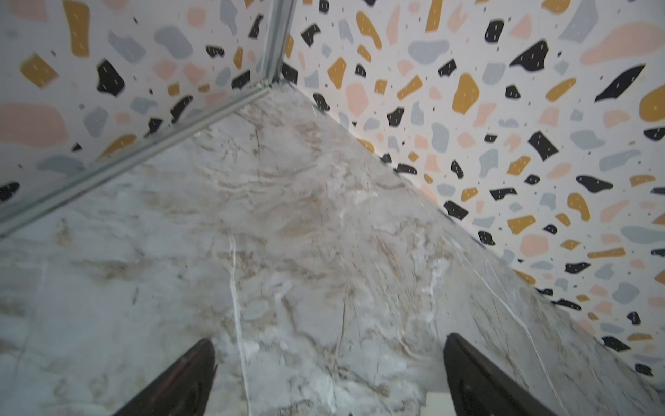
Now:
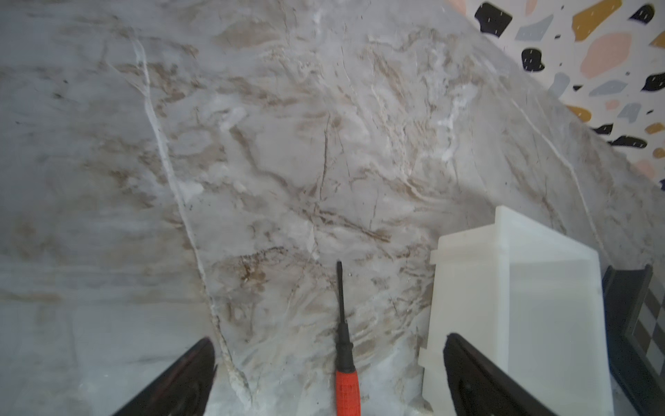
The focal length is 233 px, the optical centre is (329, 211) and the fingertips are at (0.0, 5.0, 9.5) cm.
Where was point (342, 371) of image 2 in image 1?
out of view
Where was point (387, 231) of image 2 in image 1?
[387, 386]
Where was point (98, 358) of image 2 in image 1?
out of view
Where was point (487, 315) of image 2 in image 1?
out of view
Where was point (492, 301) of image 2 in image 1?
out of view
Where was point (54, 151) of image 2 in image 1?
[170, 317]
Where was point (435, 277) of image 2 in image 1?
out of view
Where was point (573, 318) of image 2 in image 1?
out of view
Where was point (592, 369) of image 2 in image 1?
out of view
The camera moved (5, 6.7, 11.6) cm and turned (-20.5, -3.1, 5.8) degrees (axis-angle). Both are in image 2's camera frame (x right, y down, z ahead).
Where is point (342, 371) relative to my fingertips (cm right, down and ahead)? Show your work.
In image 1: out of view, so can't triangulate
Depth ≈ 18.7 cm
Right of the camera ≈ 1.0 cm
Down from the camera ≈ 12.0 cm
From the fingertips = (right, down, depth) - fingertips = (1.0, 12.0, 18.7) - (0.0, 5.0, 9.5) = (1.0, 7.0, 9.2) cm
Is that point where the fingertips would close? no
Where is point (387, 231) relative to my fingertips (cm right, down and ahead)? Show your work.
In image 1: (387, 386)
Lens distortion: small, but non-square pixels can throw off triangulation
Depth ≈ 23.9 cm
Right of the camera ≈ 6.0 cm
Down from the camera ≈ 1.9 cm
From the fingertips = (right, down, depth) - fingertips = (6.0, 1.9, 23.9) - (0.0, 5.0, 9.5) = (6.0, -3.1, 14.4) cm
Is that point where the fingertips would close? no
